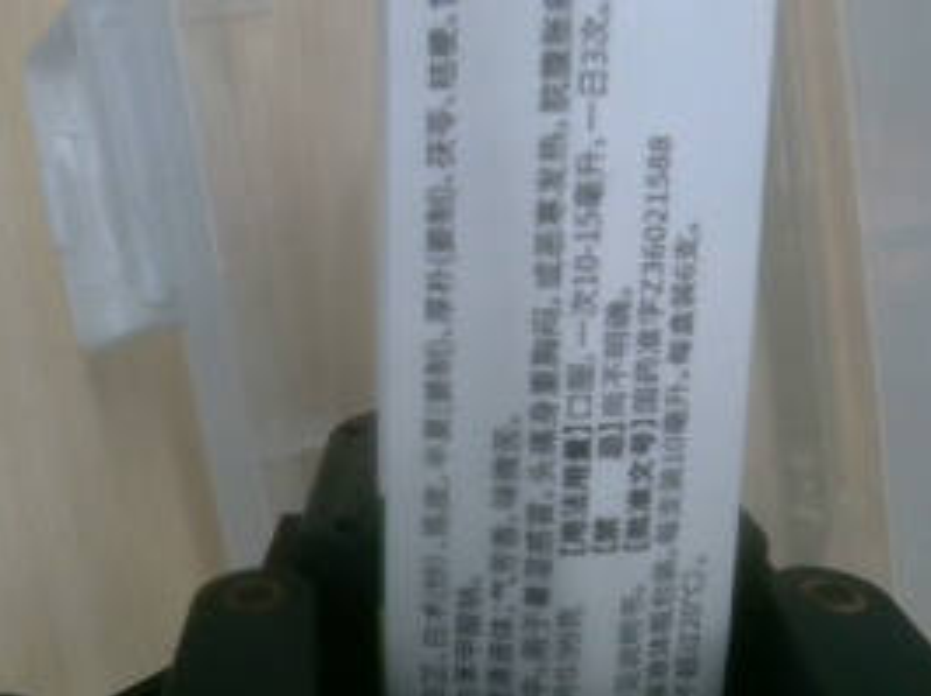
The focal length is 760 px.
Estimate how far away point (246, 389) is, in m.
0.240
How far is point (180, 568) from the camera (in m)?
0.245
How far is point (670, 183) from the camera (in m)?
0.060
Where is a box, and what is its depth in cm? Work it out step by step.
Position in the image: (561, 351)
Opposite edges: (378, 415), (742, 422)
Size in pixels = √((742 − 378)² + (422 − 415)²) = 364 px
Real size ≈ 3.2 cm
Distance from the camera = focal length × real size ÷ size in pixels = 760 × 3.2 ÷ 364 = 6.7 cm
